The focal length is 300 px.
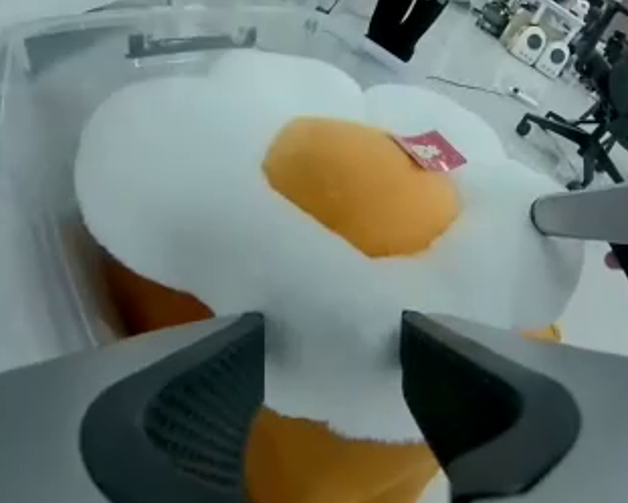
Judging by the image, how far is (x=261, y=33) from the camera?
34.4 centimetres

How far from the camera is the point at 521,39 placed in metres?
2.193

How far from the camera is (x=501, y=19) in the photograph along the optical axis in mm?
2510

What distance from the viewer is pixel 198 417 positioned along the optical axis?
8.4 cm

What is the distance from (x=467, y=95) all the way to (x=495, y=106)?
18.1cm

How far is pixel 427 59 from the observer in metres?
1.254

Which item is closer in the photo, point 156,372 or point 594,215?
point 156,372

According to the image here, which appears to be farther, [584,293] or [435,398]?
[584,293]

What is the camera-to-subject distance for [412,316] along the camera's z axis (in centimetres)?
11.2

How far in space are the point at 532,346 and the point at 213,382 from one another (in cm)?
9.3

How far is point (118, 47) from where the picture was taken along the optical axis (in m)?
0.249

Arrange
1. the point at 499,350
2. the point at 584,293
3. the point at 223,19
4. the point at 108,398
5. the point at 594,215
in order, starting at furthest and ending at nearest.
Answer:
the point at 584,293 > the point at 223,19 > the point at 594,215 > the point at 499,350 > the point at 108,398

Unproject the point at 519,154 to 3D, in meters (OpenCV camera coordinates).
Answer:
(0.772, -0.325, 0.961)

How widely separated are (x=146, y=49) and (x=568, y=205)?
1.358 ft

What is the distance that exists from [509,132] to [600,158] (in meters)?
0.434

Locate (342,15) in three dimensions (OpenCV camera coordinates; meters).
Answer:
(0.140, -1.238, 1.294)

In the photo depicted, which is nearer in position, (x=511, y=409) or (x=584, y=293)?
(x=511, y=409)

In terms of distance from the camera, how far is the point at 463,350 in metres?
0.087

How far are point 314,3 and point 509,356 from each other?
1.853 metres

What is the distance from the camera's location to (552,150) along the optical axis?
110.1 cm

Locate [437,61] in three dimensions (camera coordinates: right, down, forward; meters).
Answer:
(0.641, -0.950, 1.287)

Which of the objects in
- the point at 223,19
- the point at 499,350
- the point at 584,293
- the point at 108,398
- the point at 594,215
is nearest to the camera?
the point at 108,398

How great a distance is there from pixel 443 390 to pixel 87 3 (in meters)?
0.890
